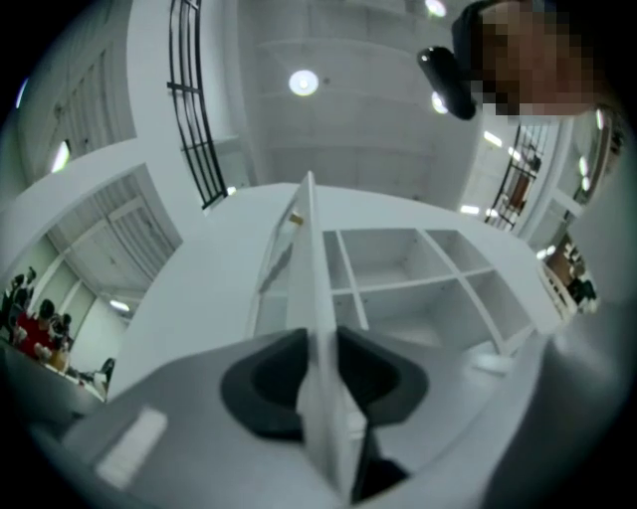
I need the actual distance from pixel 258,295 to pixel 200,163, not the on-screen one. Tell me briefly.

About 7.0ft apart.

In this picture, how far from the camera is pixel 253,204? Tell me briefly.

It's about 5.1ft away.

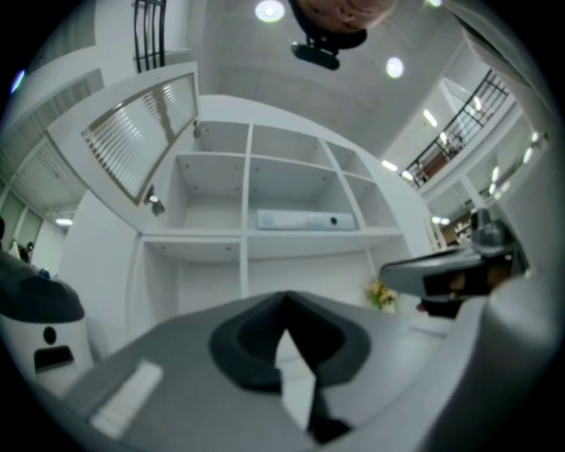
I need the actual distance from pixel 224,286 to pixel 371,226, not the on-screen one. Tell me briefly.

About 2.6ft apart.

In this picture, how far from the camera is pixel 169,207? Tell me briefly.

It's about 1.2ft away.

